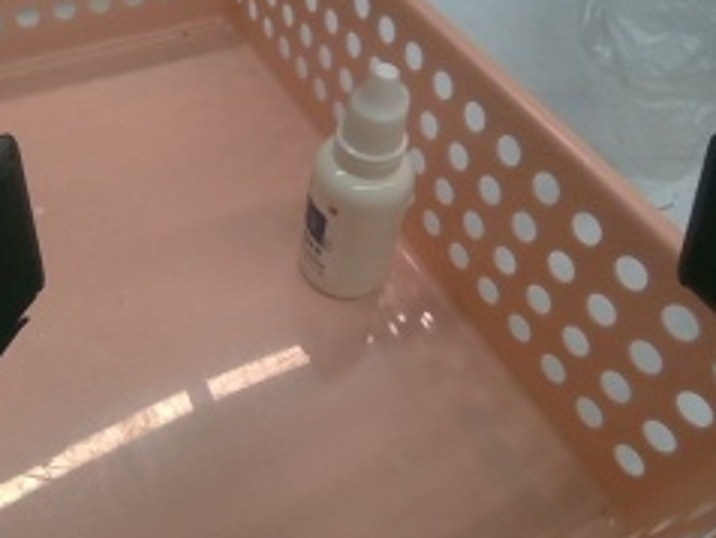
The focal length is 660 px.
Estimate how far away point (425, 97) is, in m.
0.201
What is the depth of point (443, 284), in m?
0.223
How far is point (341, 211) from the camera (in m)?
0.188
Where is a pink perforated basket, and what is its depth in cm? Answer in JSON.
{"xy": [515, 410], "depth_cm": 20.0}
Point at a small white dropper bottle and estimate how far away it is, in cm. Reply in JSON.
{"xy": [365, 175], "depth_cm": 18.1}
